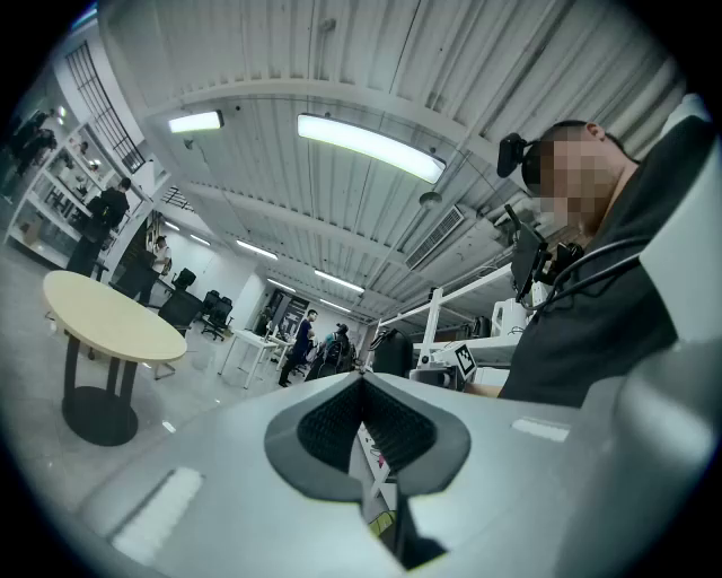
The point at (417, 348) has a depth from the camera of 1455 millimetres.
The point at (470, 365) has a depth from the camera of 286 millimetres.
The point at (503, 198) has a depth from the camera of 1231 millimetres.
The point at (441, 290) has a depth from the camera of 1551 millimetres.
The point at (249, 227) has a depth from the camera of 3653 millimetres.
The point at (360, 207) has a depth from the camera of 2107 millimetres.
